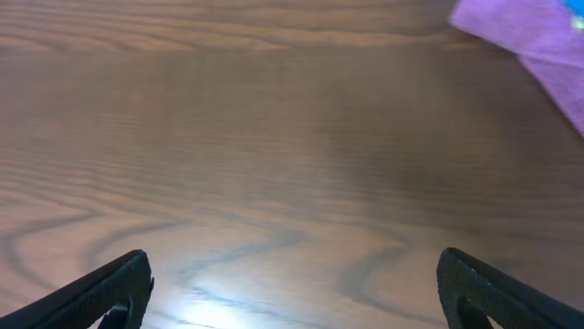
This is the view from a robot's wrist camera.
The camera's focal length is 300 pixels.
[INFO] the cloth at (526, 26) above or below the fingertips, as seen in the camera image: Above.
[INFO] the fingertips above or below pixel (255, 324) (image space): Above.
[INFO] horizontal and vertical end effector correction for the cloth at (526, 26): Right: 7.4in and up: 2.9in.
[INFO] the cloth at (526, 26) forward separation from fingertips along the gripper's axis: 7.4in.
